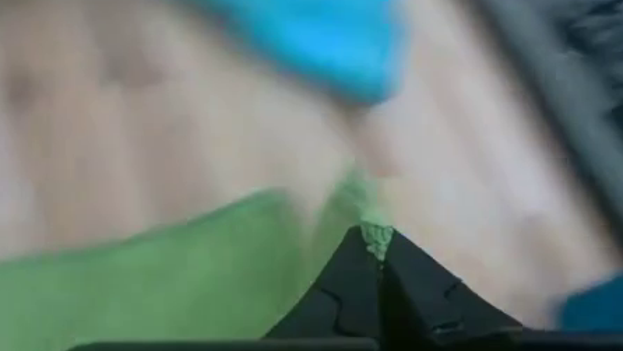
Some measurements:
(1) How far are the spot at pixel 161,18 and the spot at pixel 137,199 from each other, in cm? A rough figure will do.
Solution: 11 cm
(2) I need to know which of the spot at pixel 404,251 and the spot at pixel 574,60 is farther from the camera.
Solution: The spot at pixel 574,60
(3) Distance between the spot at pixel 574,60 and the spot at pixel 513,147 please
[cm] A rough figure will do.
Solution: 263 cm
